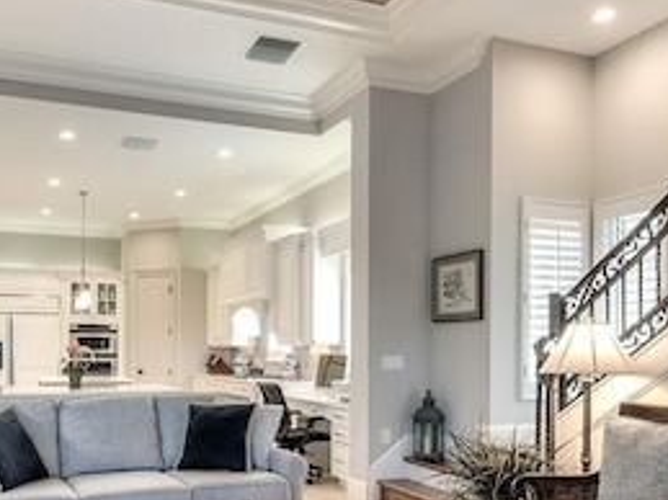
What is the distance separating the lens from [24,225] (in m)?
9.86

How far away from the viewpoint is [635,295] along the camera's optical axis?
529 cm

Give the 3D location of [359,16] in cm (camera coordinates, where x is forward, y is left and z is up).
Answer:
(505, -13, 153)

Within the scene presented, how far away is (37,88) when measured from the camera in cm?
525

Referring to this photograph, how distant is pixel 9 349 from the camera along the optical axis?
9189 millimetres

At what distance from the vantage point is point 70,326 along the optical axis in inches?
385

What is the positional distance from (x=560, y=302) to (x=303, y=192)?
13.0ft

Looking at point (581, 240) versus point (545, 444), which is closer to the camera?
point (545, 444)

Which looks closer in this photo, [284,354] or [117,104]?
[117,104]

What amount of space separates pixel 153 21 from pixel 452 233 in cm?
260

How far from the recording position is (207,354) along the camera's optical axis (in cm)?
978

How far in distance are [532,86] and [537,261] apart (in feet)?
4.11

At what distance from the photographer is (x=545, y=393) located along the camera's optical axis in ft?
13.6

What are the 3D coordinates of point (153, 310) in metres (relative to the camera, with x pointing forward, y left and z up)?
(9.80, 2.67, -0.91)

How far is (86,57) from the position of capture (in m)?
5.24

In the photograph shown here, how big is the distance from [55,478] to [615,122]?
453 cm

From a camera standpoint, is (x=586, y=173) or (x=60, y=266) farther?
(x=60, y=266)

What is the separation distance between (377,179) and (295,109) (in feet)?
4.12

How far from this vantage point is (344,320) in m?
7.14

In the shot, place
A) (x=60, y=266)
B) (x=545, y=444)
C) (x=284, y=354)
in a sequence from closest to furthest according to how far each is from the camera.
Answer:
(x=545, y=444) → (x=284, y=354) → (x=60, y=266)

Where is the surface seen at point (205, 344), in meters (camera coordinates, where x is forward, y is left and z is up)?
(9.80, 1.91, -1.40)

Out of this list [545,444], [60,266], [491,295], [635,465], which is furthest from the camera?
[60,266]

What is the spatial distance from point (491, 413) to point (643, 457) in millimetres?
1842
